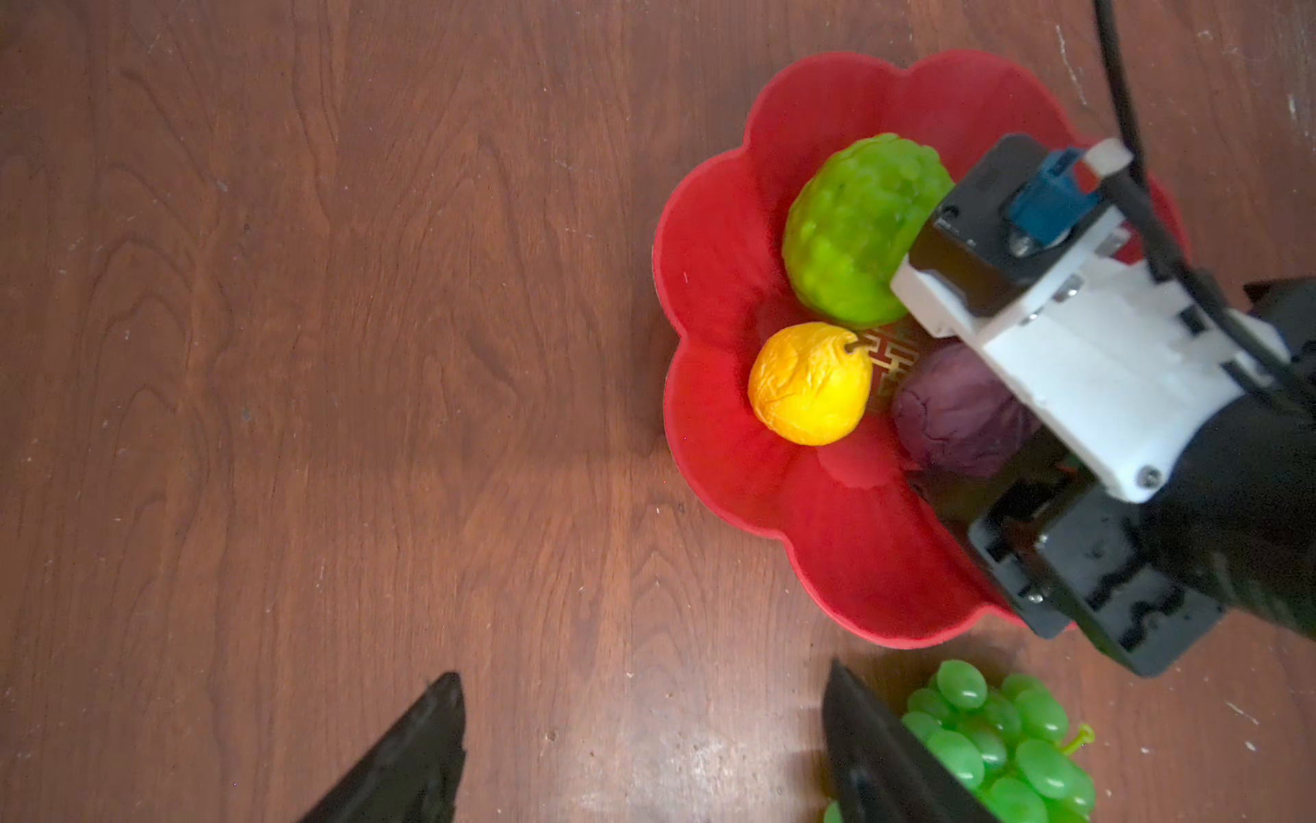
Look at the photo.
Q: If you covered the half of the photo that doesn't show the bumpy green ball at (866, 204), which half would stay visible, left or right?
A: right
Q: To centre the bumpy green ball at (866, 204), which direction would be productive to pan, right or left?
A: right
